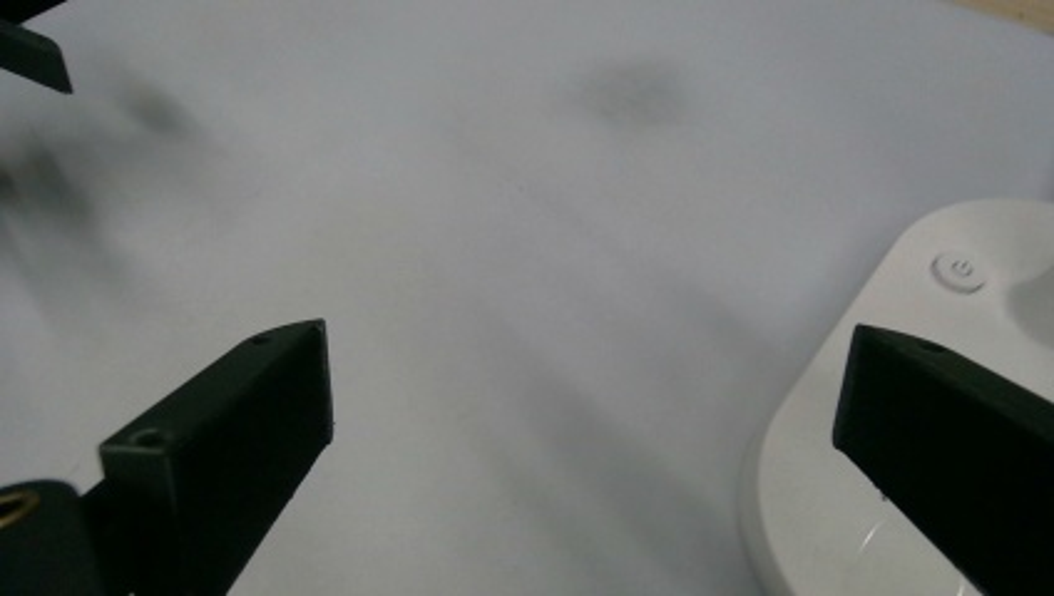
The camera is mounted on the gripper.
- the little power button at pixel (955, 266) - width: 0.7 inches
